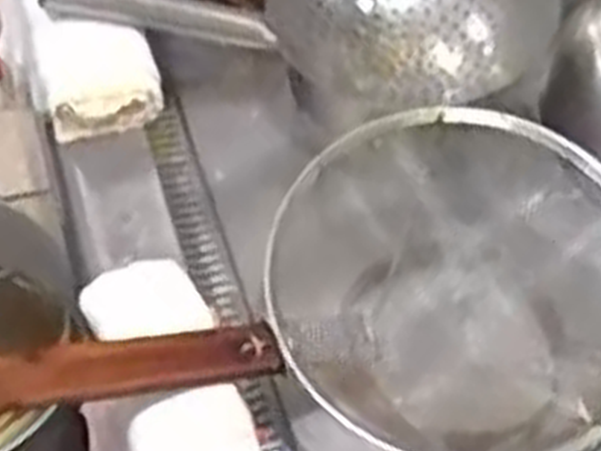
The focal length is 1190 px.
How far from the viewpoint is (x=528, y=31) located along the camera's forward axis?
3.434 feet

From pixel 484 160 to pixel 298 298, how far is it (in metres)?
0.203

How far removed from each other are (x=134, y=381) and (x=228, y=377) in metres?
0.078

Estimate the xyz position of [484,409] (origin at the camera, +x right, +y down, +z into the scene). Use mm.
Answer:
(136, 136, 874)

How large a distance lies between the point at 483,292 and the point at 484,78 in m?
0.211

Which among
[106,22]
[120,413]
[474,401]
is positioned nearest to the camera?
[120,413]

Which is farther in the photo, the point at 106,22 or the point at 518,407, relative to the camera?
the point at 106,22

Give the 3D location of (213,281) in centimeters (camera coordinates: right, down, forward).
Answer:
(-7.1, 4.6, 96.1)

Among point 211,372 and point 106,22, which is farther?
point 106,22

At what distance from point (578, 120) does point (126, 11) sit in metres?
0.411

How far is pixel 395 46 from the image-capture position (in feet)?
3.616

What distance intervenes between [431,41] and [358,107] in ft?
0.393

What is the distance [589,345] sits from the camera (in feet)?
3.042

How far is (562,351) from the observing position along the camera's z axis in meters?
0.923

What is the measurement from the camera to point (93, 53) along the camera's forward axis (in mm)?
961

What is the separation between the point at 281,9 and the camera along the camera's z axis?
1.083m

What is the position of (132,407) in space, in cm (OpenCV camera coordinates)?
(-11.3, 12.2, 79.2)

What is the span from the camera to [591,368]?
3.004ft

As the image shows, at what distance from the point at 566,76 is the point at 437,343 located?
1.101 ft

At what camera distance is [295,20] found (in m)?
1.078

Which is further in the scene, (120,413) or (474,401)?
(474,401)

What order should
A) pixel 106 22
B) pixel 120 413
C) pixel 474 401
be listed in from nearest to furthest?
pixel 120 413
pixel 474 401
pixel 106 22

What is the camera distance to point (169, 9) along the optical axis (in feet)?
3.278
